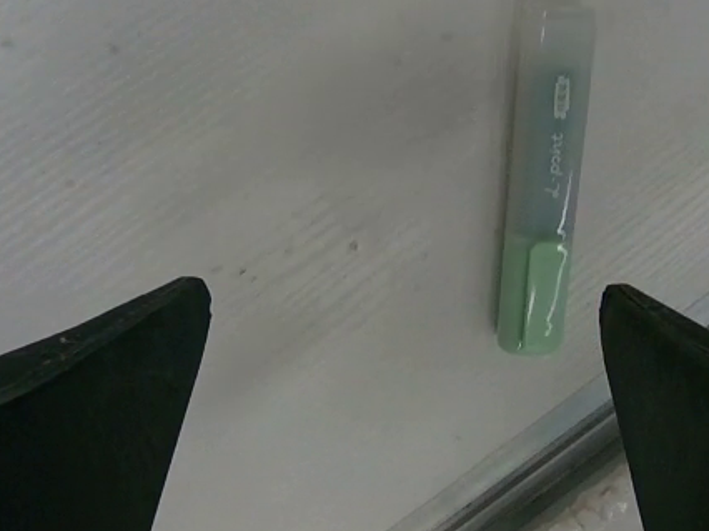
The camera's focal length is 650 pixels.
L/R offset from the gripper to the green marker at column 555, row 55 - Right: 2 in.
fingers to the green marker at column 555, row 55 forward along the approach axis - 3 in.
